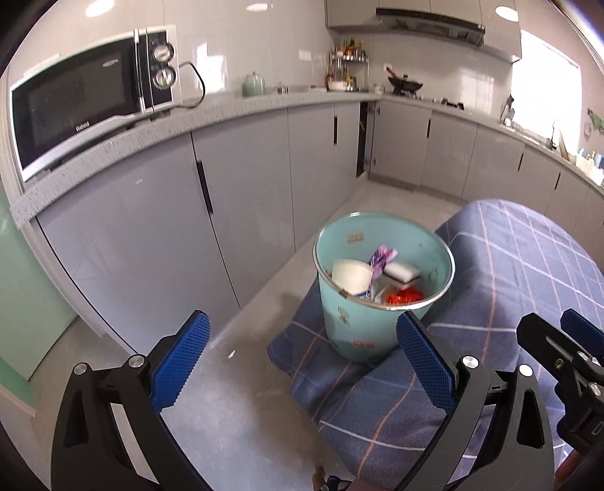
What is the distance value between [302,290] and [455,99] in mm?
2195

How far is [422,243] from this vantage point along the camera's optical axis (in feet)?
1.268

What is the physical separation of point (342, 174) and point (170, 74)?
3.649ft

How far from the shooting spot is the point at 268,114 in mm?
639

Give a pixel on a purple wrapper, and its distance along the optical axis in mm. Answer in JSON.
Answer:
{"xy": [381, 259], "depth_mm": 425}

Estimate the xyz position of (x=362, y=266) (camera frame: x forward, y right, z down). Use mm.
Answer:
(371, 98, 29)

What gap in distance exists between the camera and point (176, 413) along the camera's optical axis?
1.900 ft

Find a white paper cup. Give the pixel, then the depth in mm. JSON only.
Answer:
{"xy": [351, 276], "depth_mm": 368}

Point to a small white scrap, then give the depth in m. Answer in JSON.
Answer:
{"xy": [231, 354], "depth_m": 0.787}

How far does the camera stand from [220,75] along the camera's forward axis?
3.107 feet

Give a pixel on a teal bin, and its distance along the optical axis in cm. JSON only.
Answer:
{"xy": [362, 332], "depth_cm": 32.4}

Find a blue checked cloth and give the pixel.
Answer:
[510,272]

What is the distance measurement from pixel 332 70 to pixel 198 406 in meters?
2.562

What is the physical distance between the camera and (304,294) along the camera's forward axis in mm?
1015

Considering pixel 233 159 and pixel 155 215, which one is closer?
pixel 155 215

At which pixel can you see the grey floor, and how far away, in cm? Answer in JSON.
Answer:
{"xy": [242, 408], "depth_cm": 63.0}

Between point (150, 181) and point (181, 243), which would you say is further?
point (181, 243)

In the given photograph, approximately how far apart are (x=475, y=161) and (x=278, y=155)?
1576 mm

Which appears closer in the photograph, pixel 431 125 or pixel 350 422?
pixel 350 422

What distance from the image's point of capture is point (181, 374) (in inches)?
2.93

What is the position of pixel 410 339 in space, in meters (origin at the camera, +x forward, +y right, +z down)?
(0.091, 0.049, 0.041)

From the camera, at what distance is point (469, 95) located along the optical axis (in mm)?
1391

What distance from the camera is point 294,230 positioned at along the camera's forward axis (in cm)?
105.5
